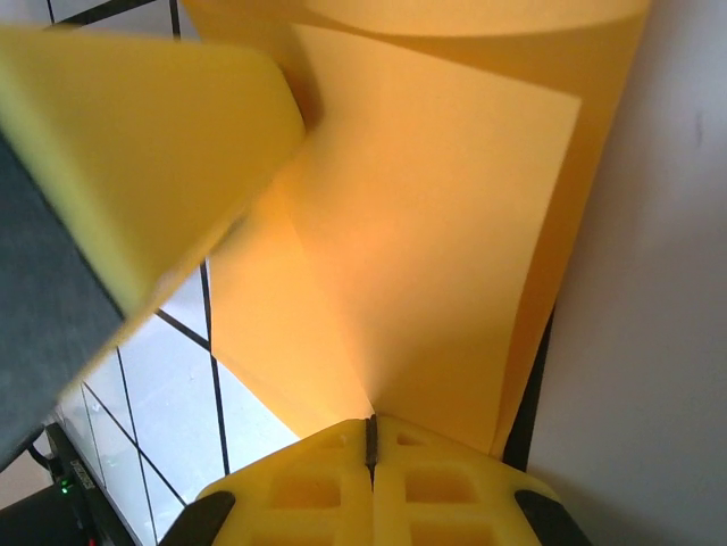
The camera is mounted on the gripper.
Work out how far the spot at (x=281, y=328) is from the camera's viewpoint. About 11.2 centimetres.
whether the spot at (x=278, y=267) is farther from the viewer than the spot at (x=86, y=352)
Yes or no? yes
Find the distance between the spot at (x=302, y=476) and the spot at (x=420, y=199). Estimated: 4.8 centimetres.
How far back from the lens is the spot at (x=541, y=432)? I'd estimate 6.9 centimetres.
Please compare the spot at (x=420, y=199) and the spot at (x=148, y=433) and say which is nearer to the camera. That's the spot at (x=420, y=199).
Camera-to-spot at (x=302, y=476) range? Depth: 7.0 centimetres.
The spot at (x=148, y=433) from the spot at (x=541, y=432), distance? ~21.1 centimetres
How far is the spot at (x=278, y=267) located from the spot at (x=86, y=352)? Looks like 5.3 centimetres.
